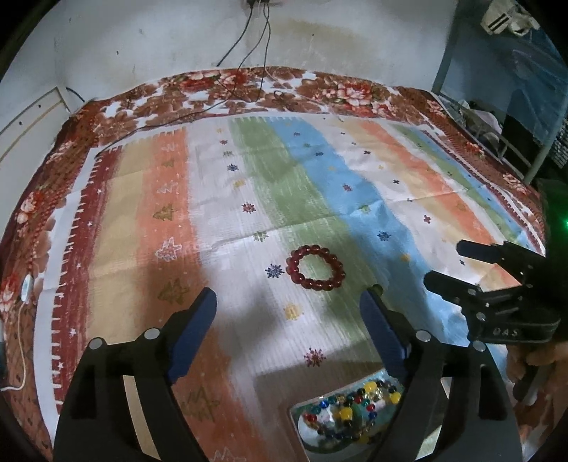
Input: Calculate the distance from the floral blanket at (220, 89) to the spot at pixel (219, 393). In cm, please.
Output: 89.0 cm
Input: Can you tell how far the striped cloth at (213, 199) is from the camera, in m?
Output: 0.340 m
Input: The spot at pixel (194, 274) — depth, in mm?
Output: 255 mm
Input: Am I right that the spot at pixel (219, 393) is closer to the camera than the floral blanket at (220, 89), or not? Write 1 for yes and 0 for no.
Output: 1
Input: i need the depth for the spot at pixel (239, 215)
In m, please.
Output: 0.326 m
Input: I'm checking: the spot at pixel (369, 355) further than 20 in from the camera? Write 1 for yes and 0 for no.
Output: 0
